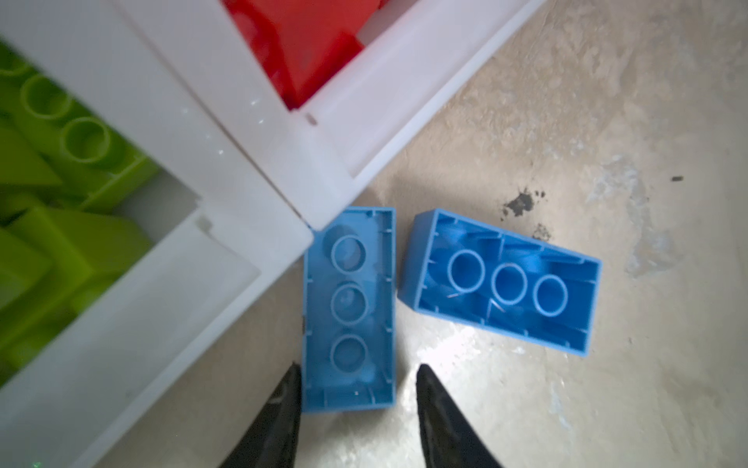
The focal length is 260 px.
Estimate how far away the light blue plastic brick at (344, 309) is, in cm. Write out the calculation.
Physical span ≈ 3.1 cm
Edge pixels: (304, 309), (394, 309)
Apparent span = 394 − 304 = 90 px
Depth = focal length × physical span / apparent span = 260 × 3.1 / 90 = 9.0 cm
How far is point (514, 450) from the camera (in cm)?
10.9
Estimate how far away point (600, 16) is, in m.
0.13
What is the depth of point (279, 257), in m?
0.06
